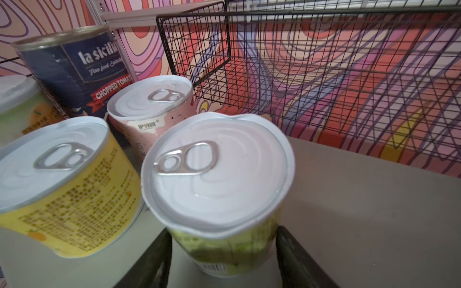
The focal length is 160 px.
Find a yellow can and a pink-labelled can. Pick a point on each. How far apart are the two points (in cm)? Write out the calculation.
Yellow can: at (71, 202), depth ≈ 9.0 cm
Pink-labelled can: at (149, 106), depth ≈ 13.4 cm
Difference across the image ≈ 6.4 cm
Depth difference = 13.4 − 9.0 = 4.4 cm
Straight-line distance = √(difference across the image² + depth difference²) = √(6.4² + 4.4²) = 7.8 cm
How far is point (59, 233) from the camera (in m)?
0.094
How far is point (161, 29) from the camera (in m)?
0.182
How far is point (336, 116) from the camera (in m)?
0.318
